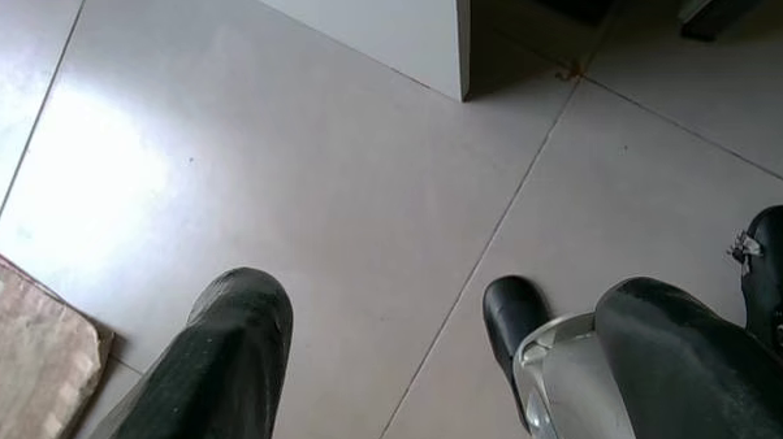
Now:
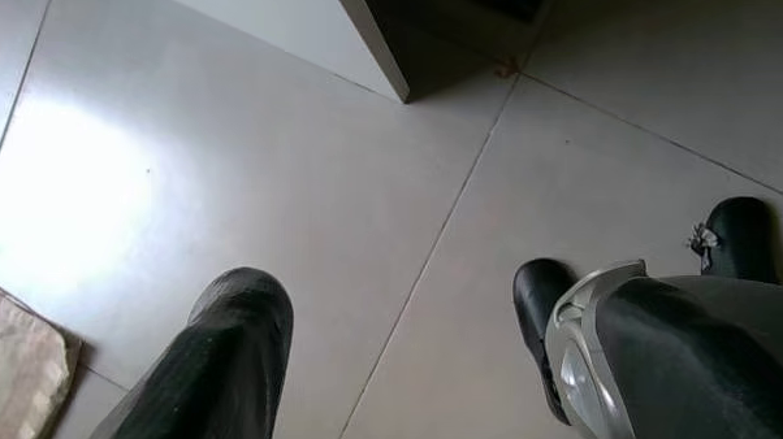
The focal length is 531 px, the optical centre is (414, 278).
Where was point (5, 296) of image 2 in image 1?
[34, 284]
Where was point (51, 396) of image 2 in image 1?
[80, 388]
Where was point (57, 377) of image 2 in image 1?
[88, 368]
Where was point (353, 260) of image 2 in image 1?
[402, 259]
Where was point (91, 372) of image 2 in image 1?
[123, 364]
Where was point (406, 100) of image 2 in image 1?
[464, 99]
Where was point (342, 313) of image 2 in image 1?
[389, 312]
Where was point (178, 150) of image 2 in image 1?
[224, 139]
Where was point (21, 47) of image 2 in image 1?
[59, 25]
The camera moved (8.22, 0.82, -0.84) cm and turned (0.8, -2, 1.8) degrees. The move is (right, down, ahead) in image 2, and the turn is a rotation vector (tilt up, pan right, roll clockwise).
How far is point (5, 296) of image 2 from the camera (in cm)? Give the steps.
Same point in image 1: (34, 284)
Lens distortion: small
Corrected for the turn = (34, 284) rotated by (-0.8, 2, -1.8) degrees = (62, 303)
Disparity in x = 62 − 5 = 57 px
Pixels from centre = 62 − 414 = -352 px
Depth = (focal length × move right − pixels from centre × move ahead) ÷ disparity = (531 × 8.22 − (-352) × (-0.84)) ÷ 57 = (4364.82 − 295.68) ÷ 57 = 4069.14 ÷ 57 = 71.4 cm
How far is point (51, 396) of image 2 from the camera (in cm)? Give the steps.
Same point in image 1: (80, 388)
Lens distortion: small
Corrected for the turn = (80, 388) rotated by (-0.8, 2, -1.8) degrees = (108, 403)
Disparity in x = 108 − 51 = 57 px
Pixels from centre = 108 − 414 = -306 px
Depth = (focal length × move right − pixels from centre × move ahead) ÷ disparity = (531 × 8.22 − (-306) × (-0.84)) ÷ 57 = (4364.82 − 257.04) ÷ 57 = 4107.78 ÷ 57 = 72.1 cm
